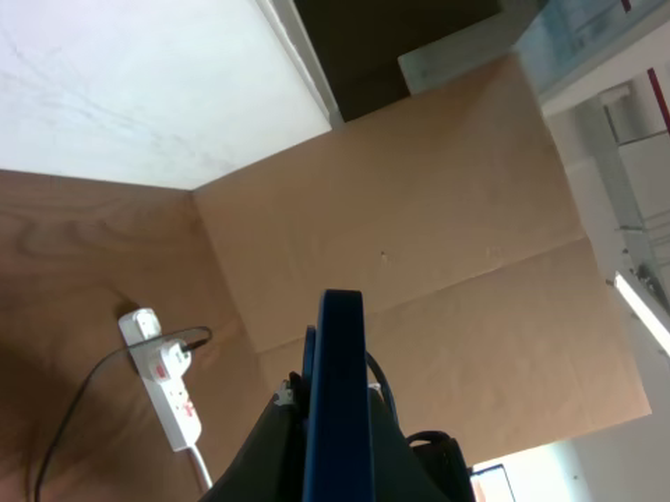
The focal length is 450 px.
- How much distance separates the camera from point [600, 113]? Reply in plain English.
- Along the camera's viewing axis, point [600, 113] is 3135 mm out.
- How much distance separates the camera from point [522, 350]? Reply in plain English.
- Along the camera's viewing axis, point [522, 350] is 975 mm out.
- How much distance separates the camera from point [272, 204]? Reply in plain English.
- Along the camera's viewing axis, point [272, 204] is 1008 mm out.
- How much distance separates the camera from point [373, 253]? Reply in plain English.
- Along the camera's viewing axis, point [373, 253] is 991 mm out.
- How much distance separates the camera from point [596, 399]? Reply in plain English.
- Along the camera's viewing axis, point [596, 399] is 970 mm out.
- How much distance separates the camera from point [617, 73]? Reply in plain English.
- Along the camera's viewing axis, point [617, 73] is 2598 mm out.
